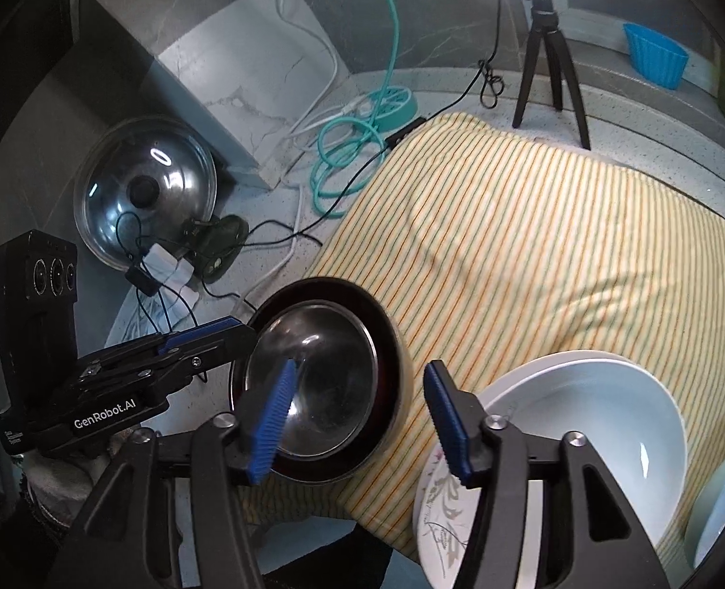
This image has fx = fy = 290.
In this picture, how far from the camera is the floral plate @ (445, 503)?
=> 137 mm, roughly.
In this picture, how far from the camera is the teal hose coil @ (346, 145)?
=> 447 mm, roughly.
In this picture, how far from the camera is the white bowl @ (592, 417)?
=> 132 mm, roughly.
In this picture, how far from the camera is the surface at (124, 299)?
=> 529 mm, roughly.
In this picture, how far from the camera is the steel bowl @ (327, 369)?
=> 204 mm, roughly.
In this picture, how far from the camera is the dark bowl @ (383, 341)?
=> 173 mm, roughly.
